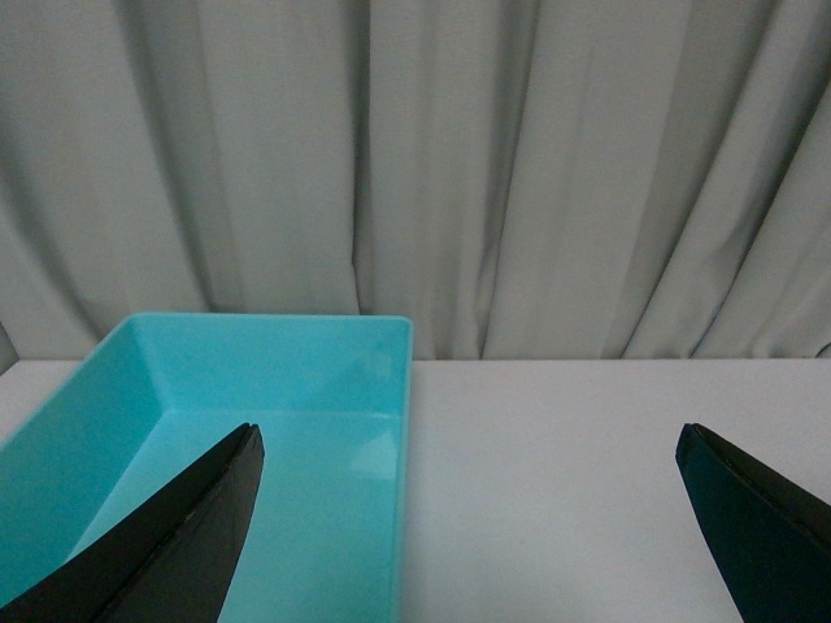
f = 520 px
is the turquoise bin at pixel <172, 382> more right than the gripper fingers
no
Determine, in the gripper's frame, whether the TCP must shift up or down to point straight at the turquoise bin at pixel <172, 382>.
down
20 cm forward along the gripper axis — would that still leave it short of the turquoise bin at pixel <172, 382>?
yes
